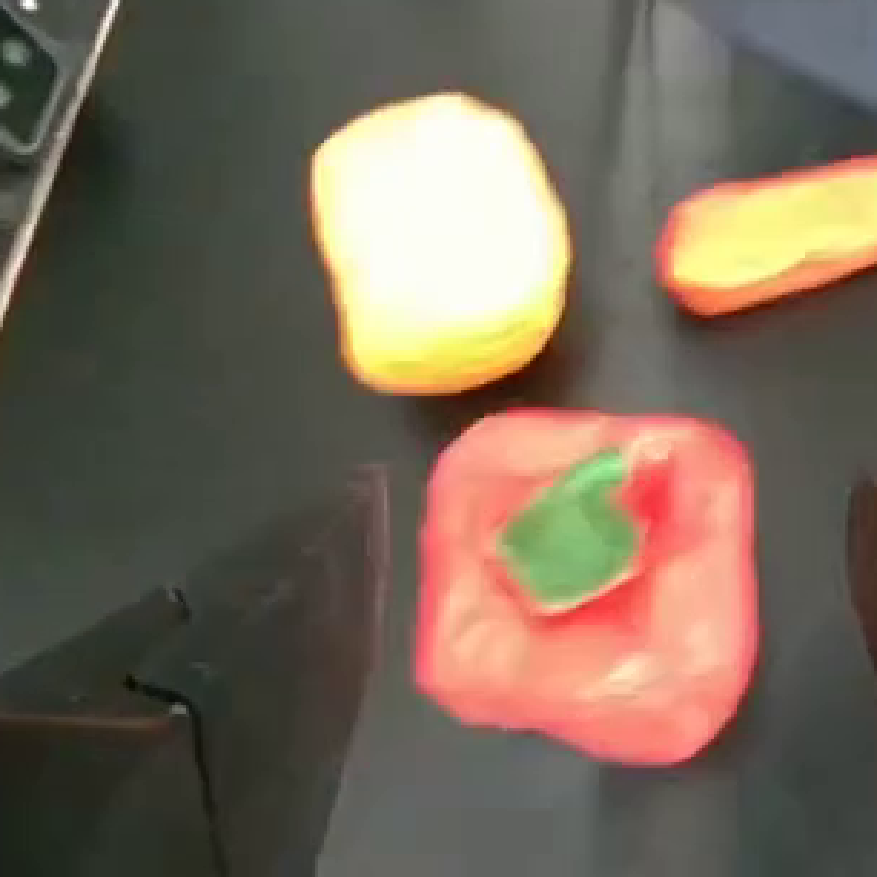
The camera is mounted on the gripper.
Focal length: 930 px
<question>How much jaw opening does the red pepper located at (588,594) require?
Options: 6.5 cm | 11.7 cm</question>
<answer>6.5 cm</answer>
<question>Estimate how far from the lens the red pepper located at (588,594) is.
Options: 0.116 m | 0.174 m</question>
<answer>0.174 m</answer>
